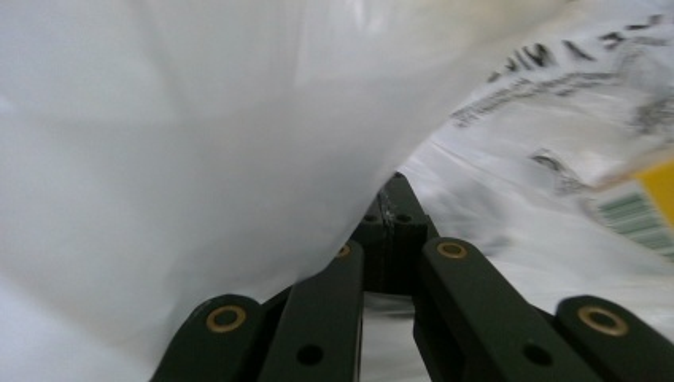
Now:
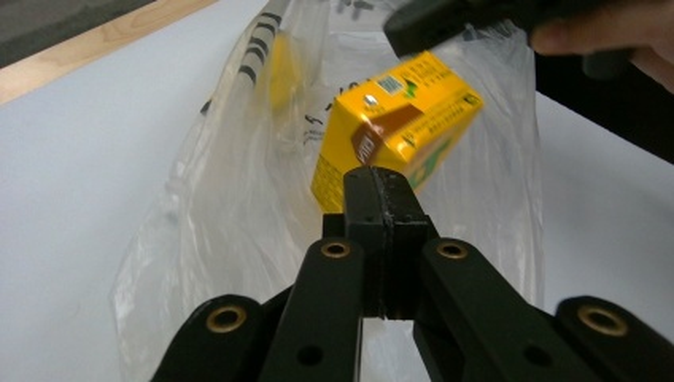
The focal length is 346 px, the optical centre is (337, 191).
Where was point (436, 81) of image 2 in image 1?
moved
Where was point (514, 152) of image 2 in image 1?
out of view
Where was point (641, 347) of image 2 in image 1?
on the gripper
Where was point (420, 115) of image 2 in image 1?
out of view
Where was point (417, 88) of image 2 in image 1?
moved
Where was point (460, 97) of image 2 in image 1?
moved
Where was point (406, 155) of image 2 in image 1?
moved
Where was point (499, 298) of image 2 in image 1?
on the gripper
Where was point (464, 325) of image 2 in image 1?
on the gripper
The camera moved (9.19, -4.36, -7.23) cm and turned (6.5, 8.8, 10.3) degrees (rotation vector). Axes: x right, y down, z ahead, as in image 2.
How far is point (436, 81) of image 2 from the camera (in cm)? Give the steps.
In image 1: it moved, so can't triangulate
Estimated depth ≈ 15.6 cm
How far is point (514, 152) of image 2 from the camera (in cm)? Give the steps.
In image 1: out of view, so can't triangulate
Estimated depth ≈ 29.5 cm
